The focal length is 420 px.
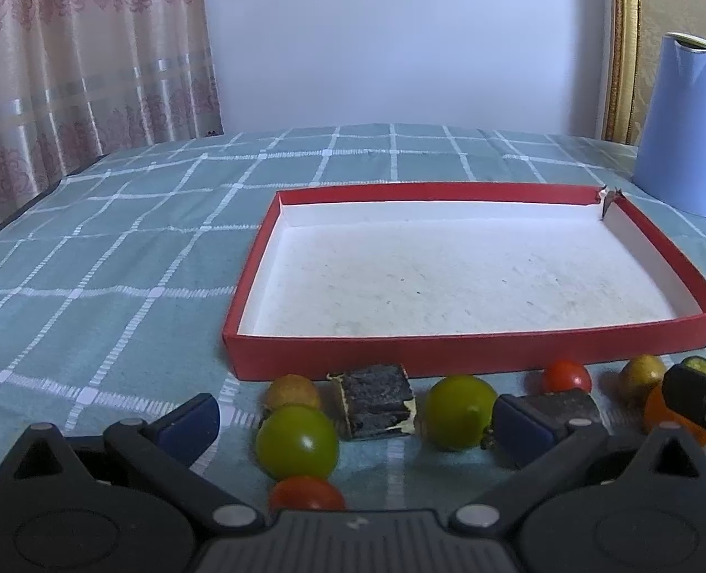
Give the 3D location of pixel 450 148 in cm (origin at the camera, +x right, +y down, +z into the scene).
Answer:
(13.6, -19.5, 55.0)

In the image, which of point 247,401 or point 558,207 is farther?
point 558,207

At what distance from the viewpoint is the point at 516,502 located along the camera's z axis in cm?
6.2

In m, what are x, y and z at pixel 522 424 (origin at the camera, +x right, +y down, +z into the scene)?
(0.049, 0.040, 0.108)

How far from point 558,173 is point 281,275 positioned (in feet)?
1.251

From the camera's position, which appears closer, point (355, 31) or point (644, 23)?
point (644, 23)

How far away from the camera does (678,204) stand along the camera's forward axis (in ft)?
1.301

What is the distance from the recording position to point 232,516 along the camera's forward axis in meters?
0.060

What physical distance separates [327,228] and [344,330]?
5.13 inches

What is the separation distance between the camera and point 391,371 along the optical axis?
176 mm

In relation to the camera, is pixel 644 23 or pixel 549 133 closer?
pixel 644 23

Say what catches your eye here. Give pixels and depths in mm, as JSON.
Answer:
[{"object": "dark block", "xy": [375, 401], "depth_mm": 167}, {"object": "red cherry tomato", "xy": [566, 376], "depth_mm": 179}, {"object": "green tomato", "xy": [297, 441], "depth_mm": 151}, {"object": "shallow red tray", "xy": [469, 348], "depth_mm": 196}, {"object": "yellow fruit", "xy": [641, 373], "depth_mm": 173}]

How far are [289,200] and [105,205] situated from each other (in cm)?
27.4

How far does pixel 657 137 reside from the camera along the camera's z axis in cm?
39.7

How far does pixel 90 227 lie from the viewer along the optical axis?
39.9 cm

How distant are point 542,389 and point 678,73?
0.455 meters

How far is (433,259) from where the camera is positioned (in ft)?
0.995

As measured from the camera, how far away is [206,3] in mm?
1049
